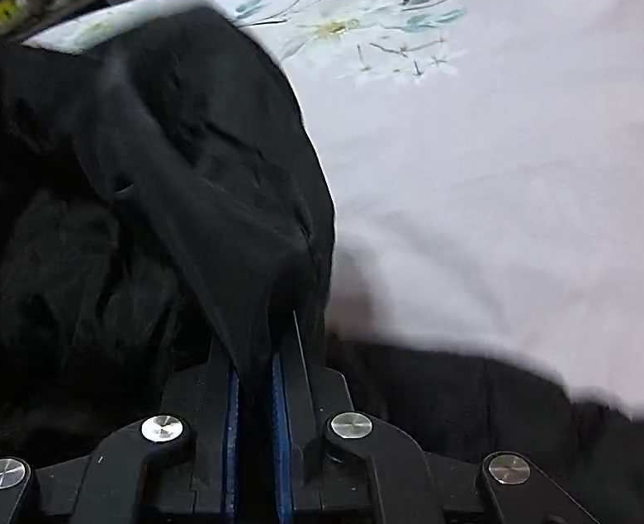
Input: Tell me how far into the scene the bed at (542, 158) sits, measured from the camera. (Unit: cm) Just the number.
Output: 31.3
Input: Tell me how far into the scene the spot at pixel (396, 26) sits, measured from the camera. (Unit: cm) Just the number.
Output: 48.1
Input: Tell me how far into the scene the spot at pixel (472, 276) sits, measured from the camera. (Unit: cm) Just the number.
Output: 28.1
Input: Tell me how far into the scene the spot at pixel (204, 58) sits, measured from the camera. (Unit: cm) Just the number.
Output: 16.0
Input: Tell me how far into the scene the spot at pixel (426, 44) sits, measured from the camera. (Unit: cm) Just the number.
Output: 44.2
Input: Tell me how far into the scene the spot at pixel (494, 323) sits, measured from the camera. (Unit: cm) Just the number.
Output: 26.1
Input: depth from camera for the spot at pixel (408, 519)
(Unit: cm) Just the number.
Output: 6.2
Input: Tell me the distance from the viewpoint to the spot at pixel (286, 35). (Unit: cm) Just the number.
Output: 54.3
